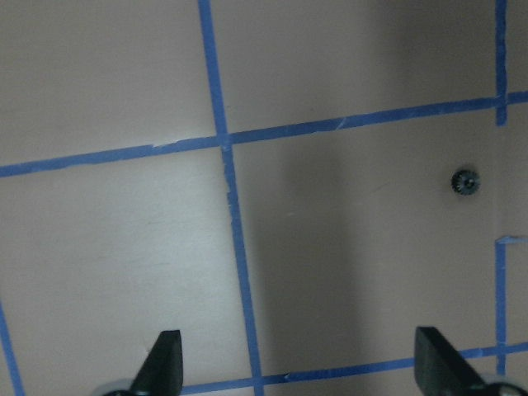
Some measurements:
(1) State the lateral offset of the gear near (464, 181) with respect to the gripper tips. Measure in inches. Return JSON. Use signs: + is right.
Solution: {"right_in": 6.4}
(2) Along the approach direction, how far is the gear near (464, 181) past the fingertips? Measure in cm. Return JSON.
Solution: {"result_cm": 18.9}
